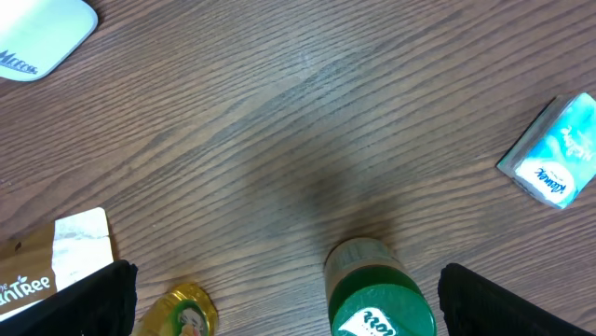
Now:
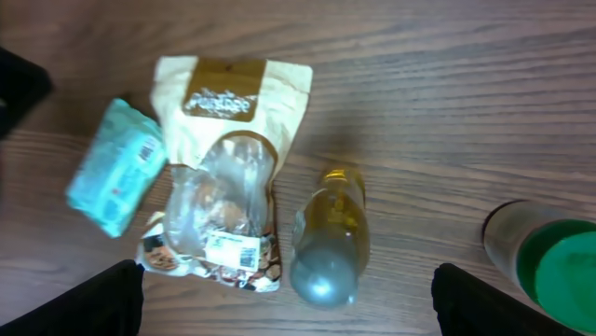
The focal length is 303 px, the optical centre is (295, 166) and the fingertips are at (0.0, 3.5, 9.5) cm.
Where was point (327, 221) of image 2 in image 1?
out of view
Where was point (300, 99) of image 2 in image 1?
[102, 244]
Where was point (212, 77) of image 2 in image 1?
[2, 265]
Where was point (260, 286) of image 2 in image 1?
out of view
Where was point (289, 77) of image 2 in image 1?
[82, 228]
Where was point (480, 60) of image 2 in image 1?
[243, 136]
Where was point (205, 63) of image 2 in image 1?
out of view
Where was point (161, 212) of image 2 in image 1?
out of view
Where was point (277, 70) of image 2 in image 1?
[67, 227]
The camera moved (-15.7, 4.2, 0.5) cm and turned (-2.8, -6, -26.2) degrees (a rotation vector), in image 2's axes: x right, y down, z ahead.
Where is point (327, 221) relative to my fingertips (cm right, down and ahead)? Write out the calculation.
Match in image 1: out of view, so can't triangulate
Estimated depth ≈ 14.6 cm
Right of the camera = (x - centre x) × depth / focal length = (327 - 295) × 14.6 / 303 = 1.5 cm
Down from the camera = (y - centre y) × depth / focal length = (221 - 166) × 14.6 / 303 = 2.7 cm
From the fingertips = (right, down, depth) - fingertips = (1.5, 2.7, 14.6) - (0.0, 3.5, 9.5) = (1.5, -0.8, 5.1) cm
Between the fingers? no
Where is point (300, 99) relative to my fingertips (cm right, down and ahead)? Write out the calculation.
Match in image 1: (102, 244)
Lens distortion: small
Corrected for the turn = (102, 244) rotated by (2.8, 6, 26.2) degrees = (134, 145)
Disparity in x = 134 - 300 = -166 px
Pixels from centre = 134 - 295 = -161 px
Depth = (focal length × move right - pixels from centre × move ahead) / disparity = (303 × (-15.7) - (-161) × 0.5) / (-166) = (-4757.1 - (-80.5)) / (-166) = -4676.6 / (-166) = 28.2 cm
Right of the camera = (x - centre x) × depth / focal length = (300 - 295) × 28.2 / 303 = 0.5 cm
Down from the camera = (y - centre y) × depth / focal length = (99 - 166) × 28.2 / 303 = -6.2 cm
From the fingertips = (right, down, depth) - fingertips = (0.5, -6.2, 28.2) - (0.0, 3.5, 9.5) = (0.5, -9.7, 18.7) cm
Between the fingers? no
